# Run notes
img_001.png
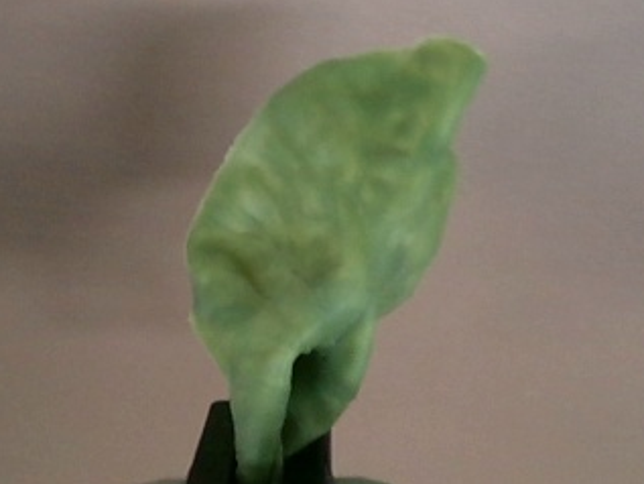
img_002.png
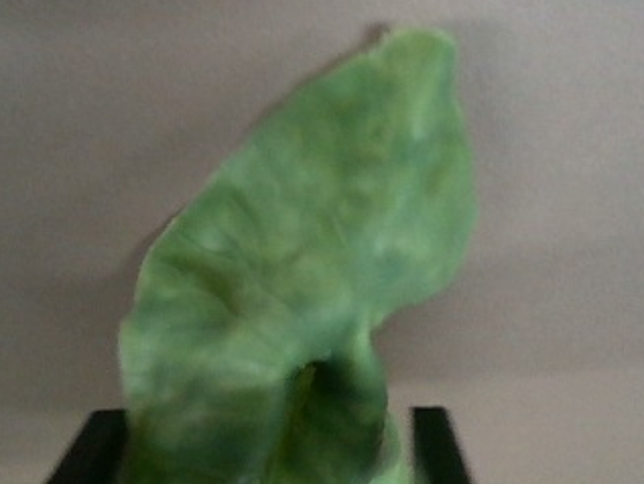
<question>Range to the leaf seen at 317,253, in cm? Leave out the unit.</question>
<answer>13.5</answer>
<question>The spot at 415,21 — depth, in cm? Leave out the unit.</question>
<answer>15.1</answer>
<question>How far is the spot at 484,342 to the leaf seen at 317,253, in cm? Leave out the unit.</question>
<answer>7.0</answer>
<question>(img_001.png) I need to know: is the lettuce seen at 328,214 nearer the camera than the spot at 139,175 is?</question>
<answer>Yes</answer>
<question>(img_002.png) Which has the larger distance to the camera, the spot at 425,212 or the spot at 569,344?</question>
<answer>spot at 569,344</answer>
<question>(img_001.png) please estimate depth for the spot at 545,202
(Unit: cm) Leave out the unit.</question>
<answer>30.5</answer>
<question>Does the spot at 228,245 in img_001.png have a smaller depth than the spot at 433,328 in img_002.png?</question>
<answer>Yes</answer>
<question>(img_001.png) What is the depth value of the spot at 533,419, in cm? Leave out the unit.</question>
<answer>35.3</answer>
